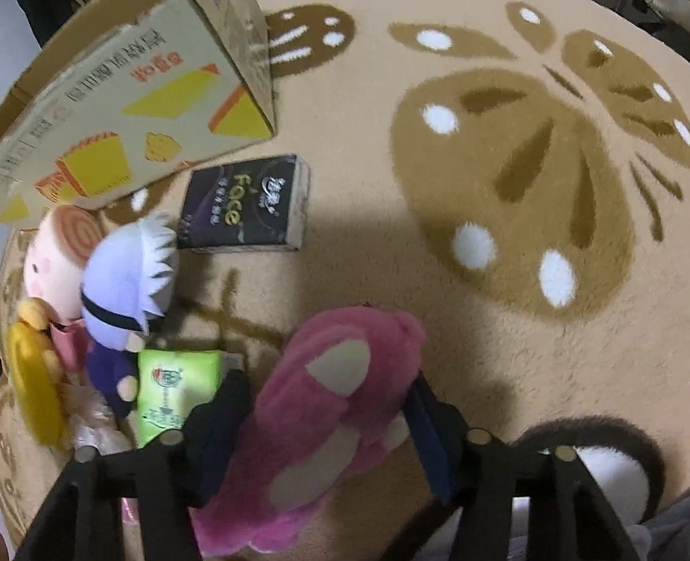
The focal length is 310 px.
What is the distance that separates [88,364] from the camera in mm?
124

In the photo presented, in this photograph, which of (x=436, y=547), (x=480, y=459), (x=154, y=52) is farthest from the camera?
(x=436, y=547)

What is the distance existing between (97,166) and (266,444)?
7.35 inches

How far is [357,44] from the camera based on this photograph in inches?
7.08

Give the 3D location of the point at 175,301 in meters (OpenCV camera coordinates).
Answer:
(-0.096, 0.011, 0.159)

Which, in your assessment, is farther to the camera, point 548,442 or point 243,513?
point 548,442

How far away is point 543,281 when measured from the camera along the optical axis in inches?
5.13

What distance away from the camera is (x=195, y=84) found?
11.3 centimetres

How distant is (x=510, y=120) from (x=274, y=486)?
0.21 m

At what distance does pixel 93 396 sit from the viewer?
13.4 cm

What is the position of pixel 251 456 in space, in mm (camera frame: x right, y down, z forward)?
(-28, 55, 83)

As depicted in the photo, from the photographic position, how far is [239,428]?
0.09 m

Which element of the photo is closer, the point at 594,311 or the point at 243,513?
the point at 243,513

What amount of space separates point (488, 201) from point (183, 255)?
16.9 centimetres

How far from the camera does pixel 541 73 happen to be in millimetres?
153

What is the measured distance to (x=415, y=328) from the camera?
109 millimetres

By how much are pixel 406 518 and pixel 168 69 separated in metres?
0.23

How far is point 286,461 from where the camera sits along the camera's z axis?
8.5 centimetres

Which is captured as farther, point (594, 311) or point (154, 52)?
point (594, 311)

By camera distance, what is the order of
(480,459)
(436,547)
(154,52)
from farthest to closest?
(436,547) → (154,52) → (480,459)

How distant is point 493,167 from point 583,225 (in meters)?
0.06

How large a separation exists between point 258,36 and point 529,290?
0.740 feet

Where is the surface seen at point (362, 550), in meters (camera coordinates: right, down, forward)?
(0.012, 0.137, 0.115)
